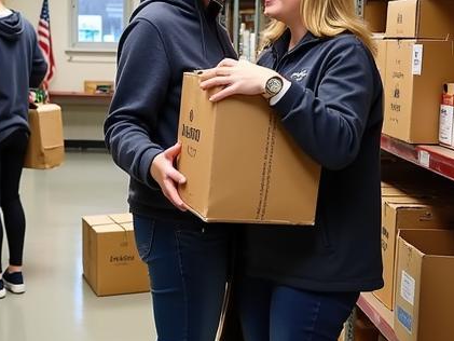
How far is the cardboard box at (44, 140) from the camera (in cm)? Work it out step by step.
Edges: (49, 103), (43, 169)
Physical size ≈ 40.5 cm
Size in the image = sqrt((49 - 43)^2 + (169 - 103)^2) = 66 px
Focal length ≈ 830 px
Depth = focal length * physical size / size in the image = 830 * 40.5 / 66 = 509.3 cm
